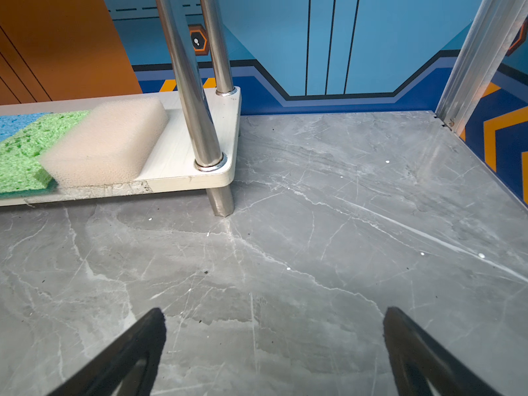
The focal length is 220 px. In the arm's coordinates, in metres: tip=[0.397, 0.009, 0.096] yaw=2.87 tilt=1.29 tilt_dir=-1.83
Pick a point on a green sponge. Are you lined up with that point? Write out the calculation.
Green sponge: at (9, 171)
Going straight down, the gripper lands at: (278, 368)
Offset right in the image ≈ -0.218 m
Offset up in the image ≈ 0.114 m
Image right, in the arm's axes = (cos(yaw), sin(yaw)) = (cos(2.87), sin(2.87)) = (-0.963, 0.268)
Image up, in the arm's axes = (-sin(yaw), cos(yaw)) = (-0.268, -0.963)
Move = offset right × image right + offset up × image up = -0.218 × (-0.963, 0.268) + 0.114 × (-0.268, -0.963) = (0.179, -0.168) m
Goal = tip + move = (0.397, 0.009) + (0.179, -0.168) = (0.576, -0.159) m
Length of the move = √(0.179² + (-0.168)²) = 0.245 m
Lined up (within 0.02 m)? 0.245 ≥ 0.02, so no
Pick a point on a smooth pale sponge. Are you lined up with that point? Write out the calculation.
Smooth pale sponge: at (101, 153)
Going straight down, the gripper lands at: (278, 368)
Offset right in the image ≈ -0.140 m
Offset up in the image ≈ 0.121 m
Image right, in the arm's axes = (cos(yaw), sin(yaw)) = (cos(2.87), sin(2.87)) = (-0.963, 0.268)
Image up, in the arm's axes = (-sin(yaw), cos(yaw)) = (-0.268, -0.963)
Move = offset right × image right + offset up × image up = -0.140 × (-0.963, 0.268) + 0.121 × (-0.268, -0.963) = (0.102, -0.154) m
Goal = tip + move = (0.397, 0.009) + (0.102, -0.154) = (0.499, -0.145) m
Length of the move = √(0.102² + (-0.154)²) = 0.185 m
Lined up (within 0.02 m)? 0.185 ≥ 0.02, so no
